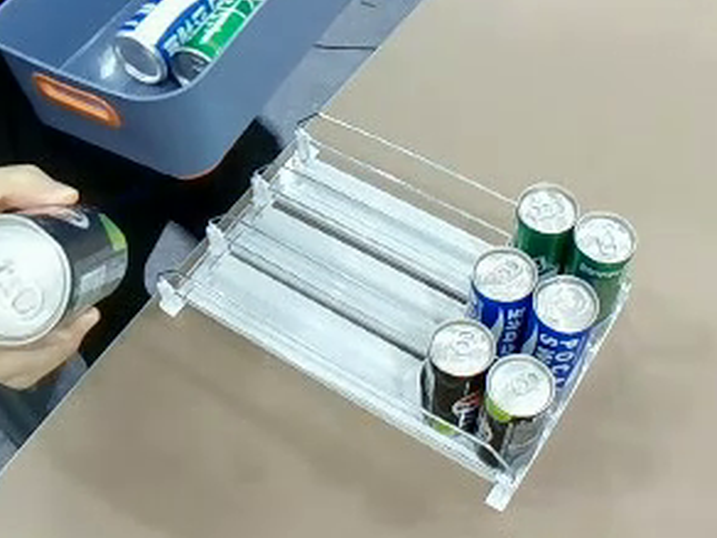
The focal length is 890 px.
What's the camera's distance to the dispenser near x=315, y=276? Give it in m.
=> 0.854
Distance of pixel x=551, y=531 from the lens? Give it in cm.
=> 70.9
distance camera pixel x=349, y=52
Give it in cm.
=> 228.3
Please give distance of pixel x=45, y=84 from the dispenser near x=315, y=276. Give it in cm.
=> 35.1
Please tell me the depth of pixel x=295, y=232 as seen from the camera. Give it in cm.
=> 88.5
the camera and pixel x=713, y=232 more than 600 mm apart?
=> Yes.
